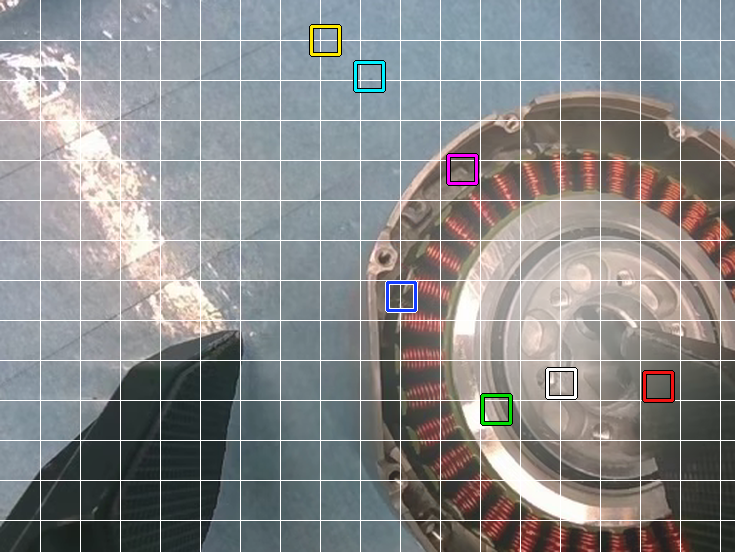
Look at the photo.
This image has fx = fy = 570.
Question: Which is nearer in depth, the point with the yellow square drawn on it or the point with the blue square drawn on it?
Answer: the point with the blue square drawn on it

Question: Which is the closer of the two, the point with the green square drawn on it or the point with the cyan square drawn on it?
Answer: the point with the green square drawn on it

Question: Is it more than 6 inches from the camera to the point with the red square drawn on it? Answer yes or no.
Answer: no

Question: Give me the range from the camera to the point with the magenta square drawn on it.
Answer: 4.4 inches

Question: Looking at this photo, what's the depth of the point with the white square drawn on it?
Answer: 4.0 inches

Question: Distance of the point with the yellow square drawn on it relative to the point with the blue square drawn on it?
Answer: 2.6 inches

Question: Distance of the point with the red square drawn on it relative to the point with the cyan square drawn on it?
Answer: 3.5 inches

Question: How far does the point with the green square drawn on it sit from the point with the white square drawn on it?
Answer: 0.5 inches

